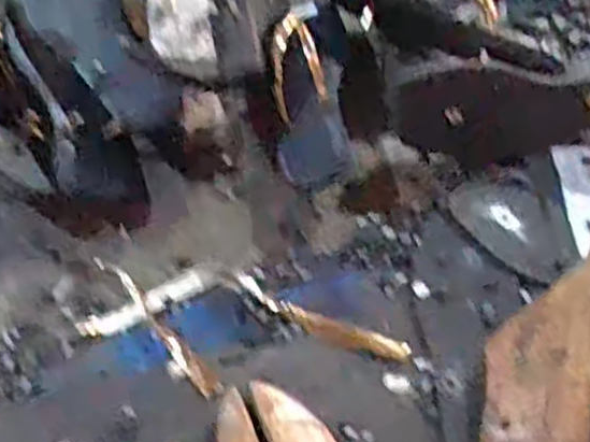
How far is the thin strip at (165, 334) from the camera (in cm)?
69.2
